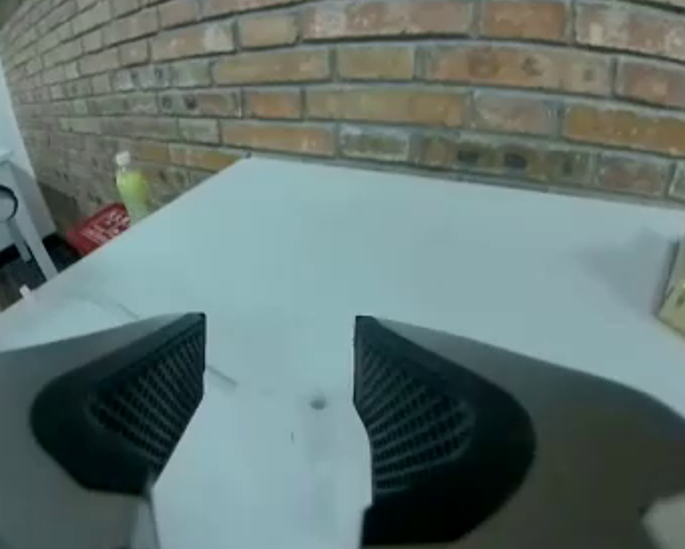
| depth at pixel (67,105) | 24 in |
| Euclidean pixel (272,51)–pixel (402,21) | 8 in |
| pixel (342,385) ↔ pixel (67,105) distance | 44 in |
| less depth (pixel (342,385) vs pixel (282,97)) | pixel (342,385) |
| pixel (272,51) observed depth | 14 in |
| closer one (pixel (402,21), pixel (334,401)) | pixel (334,401) |
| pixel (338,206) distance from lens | 15 in |
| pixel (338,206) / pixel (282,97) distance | 8 in |
